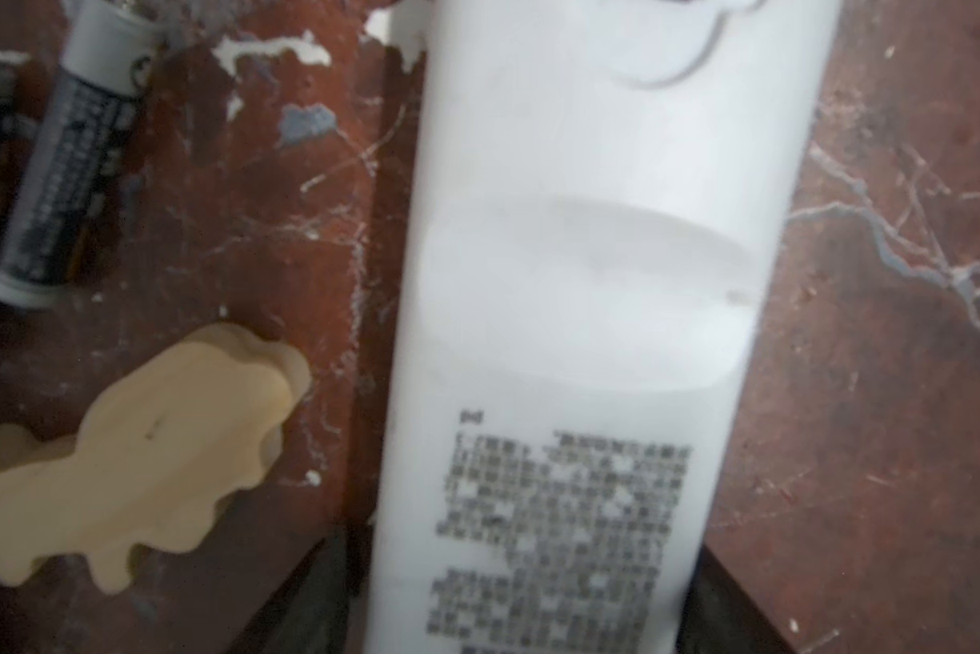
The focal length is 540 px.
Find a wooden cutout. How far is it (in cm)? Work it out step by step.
Pixel: (179, 436)
Edge pixels: (108, 388), (187, 551)
Apparent size = √((187 − 108)² + (551 − 388)²) = 181 px
True size ≈ 2.7 cm
Distance from the camera = focal length × true size / apparent size = 540 × 2.7 / 181 = 8.1 cm
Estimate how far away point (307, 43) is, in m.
0.078
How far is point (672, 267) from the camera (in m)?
0.067
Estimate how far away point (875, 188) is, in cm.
8.5
